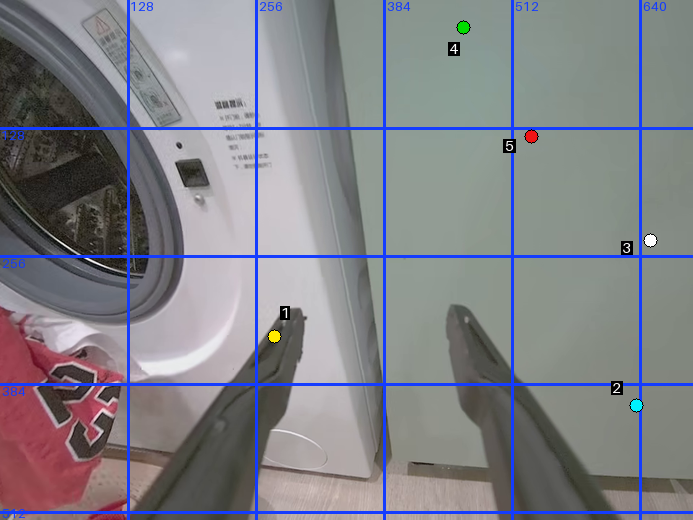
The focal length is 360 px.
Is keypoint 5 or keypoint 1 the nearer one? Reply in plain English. Comparing keypoint 5 and keypoint 1, the smaller distance from the camera belongs to keypoint 1.
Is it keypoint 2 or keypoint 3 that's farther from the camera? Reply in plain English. Of keypoint 2 and keypoint 3, the one sitting further away is keypoint 2.
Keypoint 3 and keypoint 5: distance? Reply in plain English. Keypoint 3 and keypoint 5 are 12.3 centimeters apart.
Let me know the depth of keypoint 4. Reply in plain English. The distance between the lens and keypoint 4 is 19.3 centimeters.
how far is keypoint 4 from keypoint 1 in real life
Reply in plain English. A string stretched from keypoint 1 to keypoint 4 would measure 20.1 centimeters.
